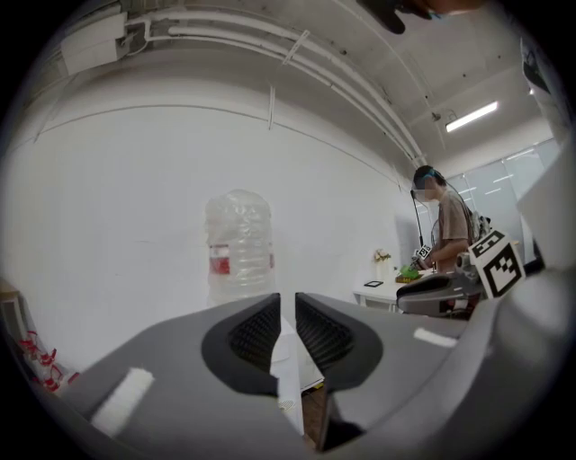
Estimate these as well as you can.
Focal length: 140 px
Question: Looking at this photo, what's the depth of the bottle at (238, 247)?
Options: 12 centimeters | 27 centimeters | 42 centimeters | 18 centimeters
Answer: 42 centimeters

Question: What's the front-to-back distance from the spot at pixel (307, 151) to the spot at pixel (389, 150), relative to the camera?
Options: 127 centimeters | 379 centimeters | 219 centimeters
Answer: 127 centimeters

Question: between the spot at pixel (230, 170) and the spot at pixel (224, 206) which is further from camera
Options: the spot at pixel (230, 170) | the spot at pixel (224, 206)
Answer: the spot at pixel (230, 170)

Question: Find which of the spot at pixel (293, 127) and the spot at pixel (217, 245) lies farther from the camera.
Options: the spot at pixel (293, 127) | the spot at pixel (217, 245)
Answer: the spot at pixel (293, 127)

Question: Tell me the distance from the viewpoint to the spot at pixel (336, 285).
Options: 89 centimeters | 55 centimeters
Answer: 89 centimeters

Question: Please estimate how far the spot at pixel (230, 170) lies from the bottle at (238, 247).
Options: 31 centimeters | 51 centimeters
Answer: 51 centimeters

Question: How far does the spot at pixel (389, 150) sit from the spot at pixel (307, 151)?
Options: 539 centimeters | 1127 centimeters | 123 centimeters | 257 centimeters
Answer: 257 centimeters

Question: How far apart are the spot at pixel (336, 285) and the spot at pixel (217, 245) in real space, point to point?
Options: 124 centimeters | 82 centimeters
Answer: 82 centimeters

